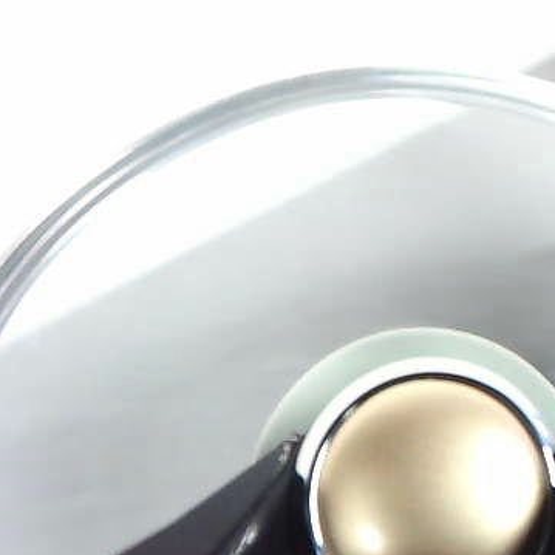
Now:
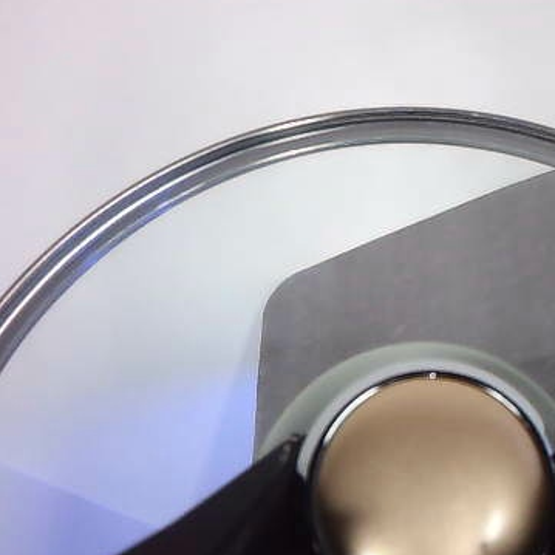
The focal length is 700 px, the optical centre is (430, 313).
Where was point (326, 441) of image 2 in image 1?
moved
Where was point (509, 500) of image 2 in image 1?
moved
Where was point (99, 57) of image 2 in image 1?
out of view
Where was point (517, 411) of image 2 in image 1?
moved
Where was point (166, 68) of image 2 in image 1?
out of view
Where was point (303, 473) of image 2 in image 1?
on the gripper
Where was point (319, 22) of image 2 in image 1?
out of view
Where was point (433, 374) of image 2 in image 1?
moved
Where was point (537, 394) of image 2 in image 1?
moved
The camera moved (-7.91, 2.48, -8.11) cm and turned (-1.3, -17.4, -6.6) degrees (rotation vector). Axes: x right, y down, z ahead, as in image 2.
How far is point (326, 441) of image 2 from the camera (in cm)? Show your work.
Same point in image 1: it moved, so can't triangulate
Estimated depth ≈ 11.1 cm
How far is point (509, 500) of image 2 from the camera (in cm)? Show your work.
Same point in image 1: it moved, so can't triangulate
Estimated depth ≈ 10.6 cm
